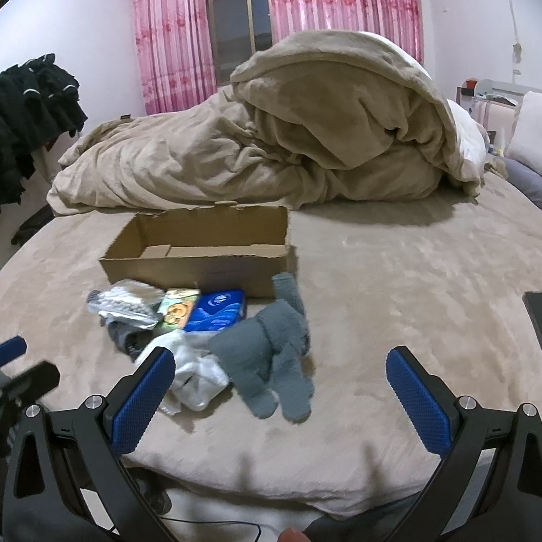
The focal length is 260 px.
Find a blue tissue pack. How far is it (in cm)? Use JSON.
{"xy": [217, 311], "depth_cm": 26.9}
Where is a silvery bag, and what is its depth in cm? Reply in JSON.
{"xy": [125, 301], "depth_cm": 24.4}
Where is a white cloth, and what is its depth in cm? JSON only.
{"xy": [196, 370], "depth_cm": 19.3}
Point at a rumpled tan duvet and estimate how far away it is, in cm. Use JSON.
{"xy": [284, 146], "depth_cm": 44.5}
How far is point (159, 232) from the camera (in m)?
0.389
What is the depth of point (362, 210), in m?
0.484
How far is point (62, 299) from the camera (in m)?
0.322
